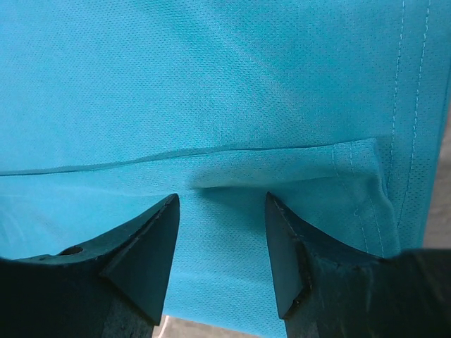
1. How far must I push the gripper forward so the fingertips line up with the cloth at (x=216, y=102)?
It's 0.032 m.
